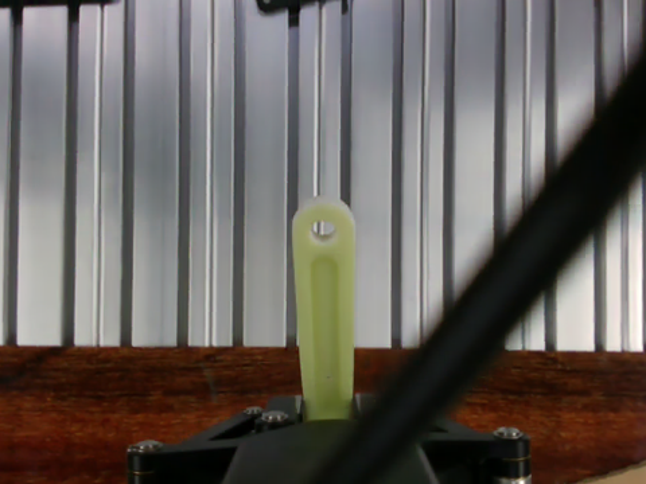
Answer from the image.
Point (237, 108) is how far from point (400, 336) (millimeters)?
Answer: 210 mm
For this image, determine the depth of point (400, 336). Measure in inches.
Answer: 18.0 in, roughly.
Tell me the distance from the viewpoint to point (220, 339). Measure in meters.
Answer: Looks like 0.447 m.
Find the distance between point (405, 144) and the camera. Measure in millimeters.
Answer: Approximately 463 mm.
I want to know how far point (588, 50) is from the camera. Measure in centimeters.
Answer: Its depth is about 47.5 cm.
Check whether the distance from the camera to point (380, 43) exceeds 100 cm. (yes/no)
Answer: no
